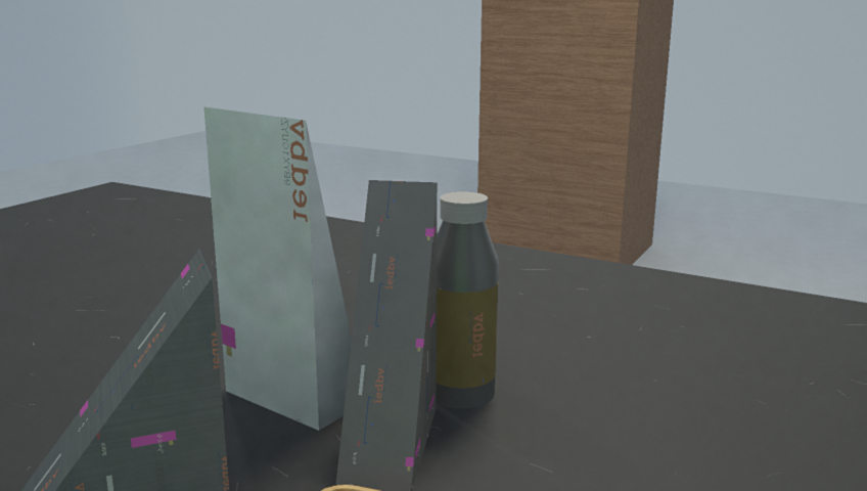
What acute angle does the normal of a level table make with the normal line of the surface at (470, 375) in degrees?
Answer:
90
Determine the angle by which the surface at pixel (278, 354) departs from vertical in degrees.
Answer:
0
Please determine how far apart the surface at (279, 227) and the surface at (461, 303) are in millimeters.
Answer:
122
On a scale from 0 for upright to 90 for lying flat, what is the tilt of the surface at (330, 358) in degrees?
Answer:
0
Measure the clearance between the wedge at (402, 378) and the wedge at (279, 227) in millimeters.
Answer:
5
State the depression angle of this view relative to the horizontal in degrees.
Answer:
17
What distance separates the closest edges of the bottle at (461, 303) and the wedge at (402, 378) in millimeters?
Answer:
5
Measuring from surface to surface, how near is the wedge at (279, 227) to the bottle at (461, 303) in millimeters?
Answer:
42
